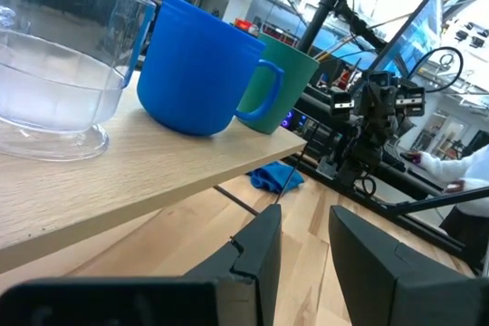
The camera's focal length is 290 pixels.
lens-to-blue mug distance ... 21.4 cm
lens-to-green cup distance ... 33.5 cm
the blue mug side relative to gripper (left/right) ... Left
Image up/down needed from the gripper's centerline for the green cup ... Up
